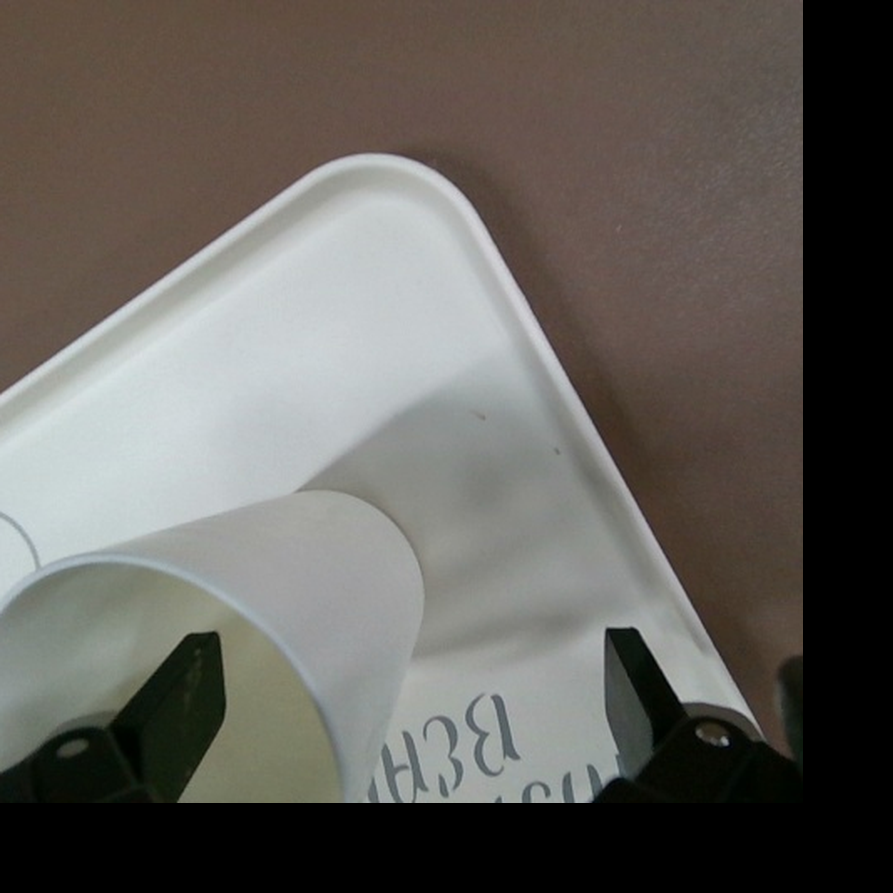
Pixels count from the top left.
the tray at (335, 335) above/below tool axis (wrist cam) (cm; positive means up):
7.6
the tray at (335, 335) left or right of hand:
left
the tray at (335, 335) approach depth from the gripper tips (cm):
2.8
